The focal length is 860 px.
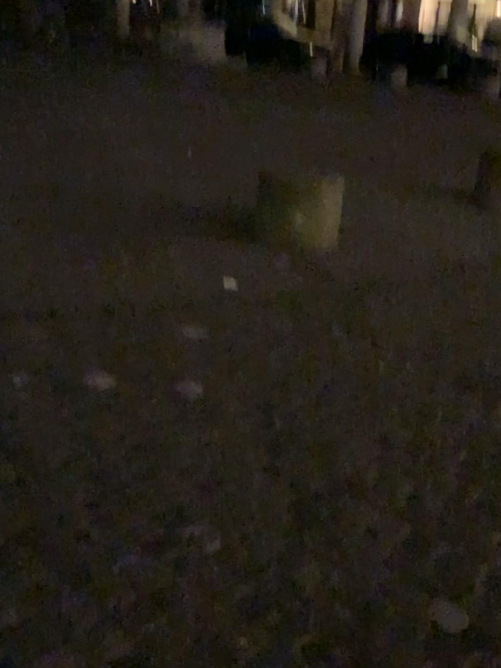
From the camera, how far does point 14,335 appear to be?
122 inches

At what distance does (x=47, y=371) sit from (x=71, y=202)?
215 centimetres

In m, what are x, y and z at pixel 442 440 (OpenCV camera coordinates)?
(0.58, 0.32, 2.61)

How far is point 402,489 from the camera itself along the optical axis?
2340mm

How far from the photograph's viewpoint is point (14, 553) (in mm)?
1949

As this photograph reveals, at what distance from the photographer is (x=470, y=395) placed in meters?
2.93

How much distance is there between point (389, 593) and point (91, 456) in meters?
0.89

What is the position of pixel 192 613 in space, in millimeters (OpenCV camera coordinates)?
(-121, 580, 1818)

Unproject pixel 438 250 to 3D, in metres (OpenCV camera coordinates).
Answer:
(1.01, -0.45, 4.63)

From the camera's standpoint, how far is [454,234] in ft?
16.3

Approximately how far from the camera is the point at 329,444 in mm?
2537

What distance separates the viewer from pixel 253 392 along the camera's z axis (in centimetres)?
283

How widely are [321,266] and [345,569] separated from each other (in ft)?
7.65

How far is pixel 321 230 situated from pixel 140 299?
1.40 meters

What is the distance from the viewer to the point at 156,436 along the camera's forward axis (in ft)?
8.20

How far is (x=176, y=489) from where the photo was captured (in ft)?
7.37
